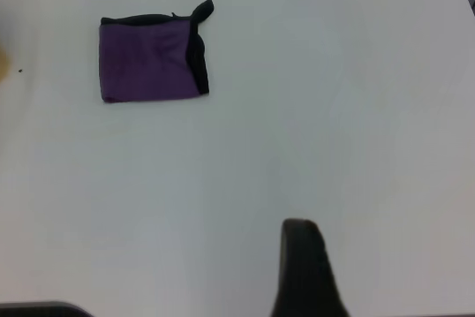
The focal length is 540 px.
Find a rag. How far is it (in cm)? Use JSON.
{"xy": [151, 59], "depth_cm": 57.5}
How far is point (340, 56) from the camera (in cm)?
58.1
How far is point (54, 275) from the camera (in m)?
0.462
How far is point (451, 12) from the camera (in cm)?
61.0
